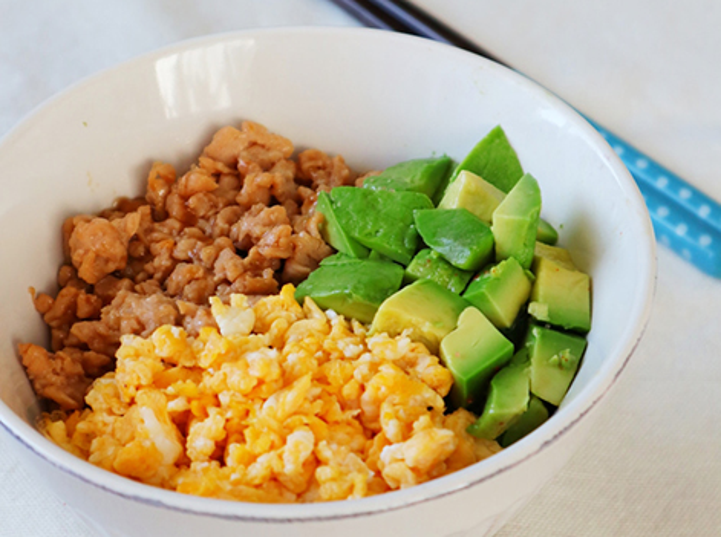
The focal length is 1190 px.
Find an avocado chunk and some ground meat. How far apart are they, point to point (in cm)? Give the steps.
Avocado chunk: pixel (351, 286), depth ≈ 25.5 cm
Ground meat: pixel (181, 251), depth ≈ 27.6 cm
Gap across the image ≈ 4.0 cm
Depth gap = 27.6 − 25.5 = 2.1 cm
Straight-line distance = √(gap across the image² + depth gap²) = √(4.0² + 2.1²) = 4.5 cm
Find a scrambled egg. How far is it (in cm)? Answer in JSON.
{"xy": [270, 410], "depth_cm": 22.9}
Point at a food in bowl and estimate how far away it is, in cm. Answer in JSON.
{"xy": [305, 357], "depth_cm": 23.7}
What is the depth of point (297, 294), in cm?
26.4
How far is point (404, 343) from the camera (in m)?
0.242
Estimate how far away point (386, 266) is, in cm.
26.2
